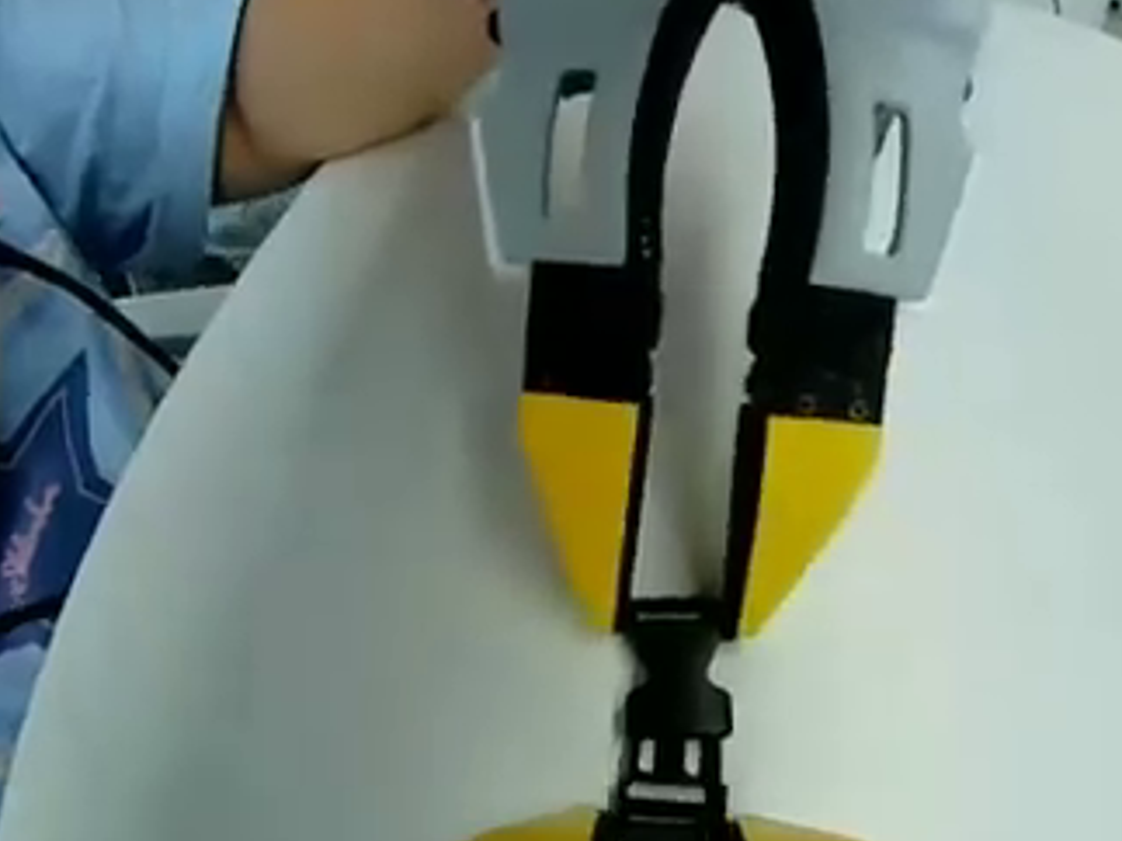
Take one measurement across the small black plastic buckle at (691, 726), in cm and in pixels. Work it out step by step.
True span ≈ 2.0 cm
Opposite edges: (624, 722), (731, 729)
Span in the image = √((731 - 624)² + (729 - 722)²) = 107 px
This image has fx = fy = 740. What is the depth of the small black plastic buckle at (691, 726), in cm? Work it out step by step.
Depth = focal length · true span / span in the image = 740 · 2.0 / 107 = 13.8 cm
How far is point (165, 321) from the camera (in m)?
0.418
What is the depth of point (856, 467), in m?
0.123
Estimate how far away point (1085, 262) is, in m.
0.232
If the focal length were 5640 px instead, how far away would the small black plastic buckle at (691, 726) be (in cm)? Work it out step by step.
Depth = focal length · true span / span in the image = 5640 · 2.0 / 107 = 105.4 cm
